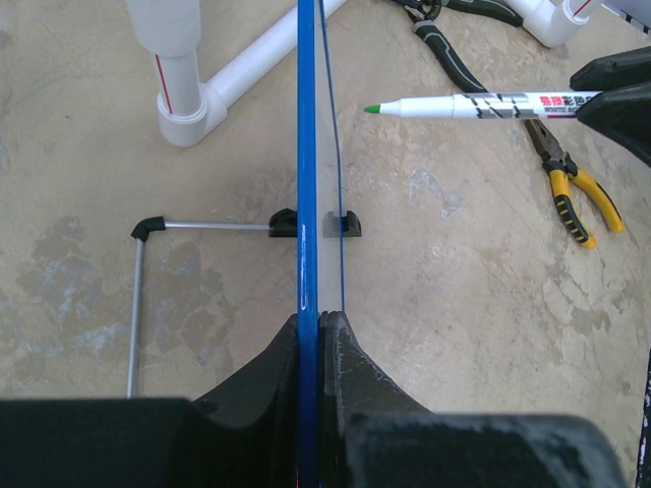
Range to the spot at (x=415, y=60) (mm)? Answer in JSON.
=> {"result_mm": 431}
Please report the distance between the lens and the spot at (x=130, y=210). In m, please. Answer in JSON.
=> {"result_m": 0.329}
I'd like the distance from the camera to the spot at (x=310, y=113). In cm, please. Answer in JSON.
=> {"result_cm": 13.8}
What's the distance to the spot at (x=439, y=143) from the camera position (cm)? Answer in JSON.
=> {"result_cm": 41.3}
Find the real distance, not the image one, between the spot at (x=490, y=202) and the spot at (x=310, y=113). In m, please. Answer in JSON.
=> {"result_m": 0.317}
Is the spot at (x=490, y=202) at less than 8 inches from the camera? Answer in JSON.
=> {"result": false}
